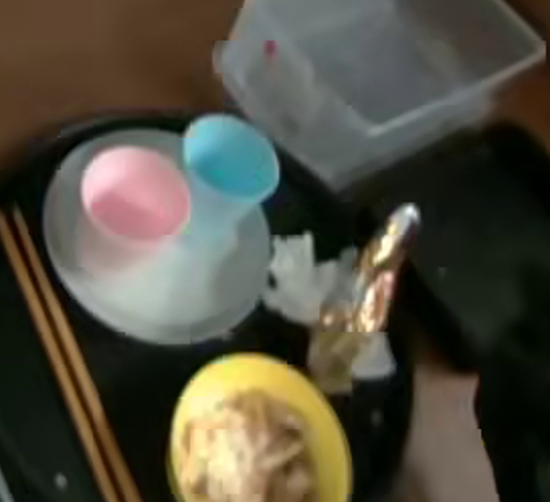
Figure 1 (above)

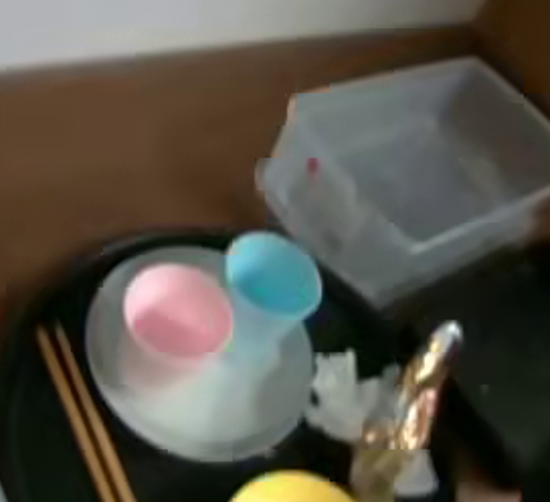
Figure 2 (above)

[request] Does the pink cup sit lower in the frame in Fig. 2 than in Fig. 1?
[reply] Yes
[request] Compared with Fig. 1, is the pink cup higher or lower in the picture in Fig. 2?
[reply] Lower
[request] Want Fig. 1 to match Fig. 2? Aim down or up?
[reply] Up
